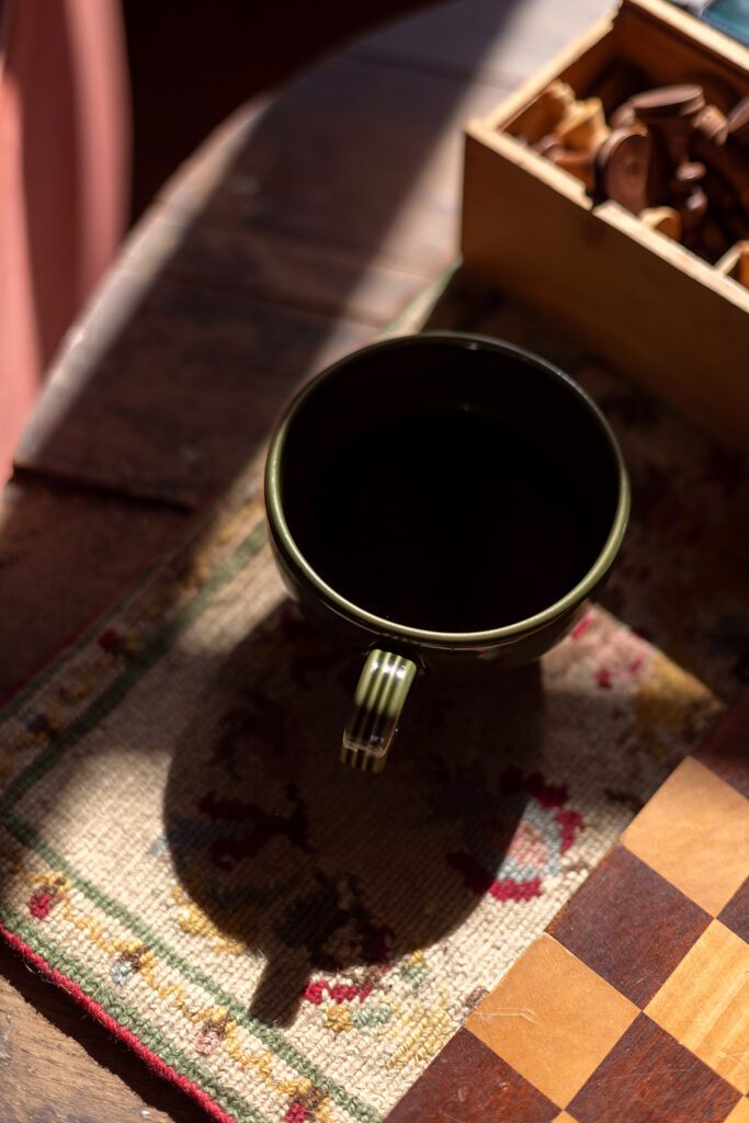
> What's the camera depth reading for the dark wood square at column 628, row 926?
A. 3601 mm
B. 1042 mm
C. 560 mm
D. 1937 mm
C
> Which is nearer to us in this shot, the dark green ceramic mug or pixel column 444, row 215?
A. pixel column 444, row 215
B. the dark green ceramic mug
B
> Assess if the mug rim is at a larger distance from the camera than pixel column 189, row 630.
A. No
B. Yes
A
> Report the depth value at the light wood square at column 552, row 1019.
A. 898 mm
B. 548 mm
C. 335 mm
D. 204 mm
B
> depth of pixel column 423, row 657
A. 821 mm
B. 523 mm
B
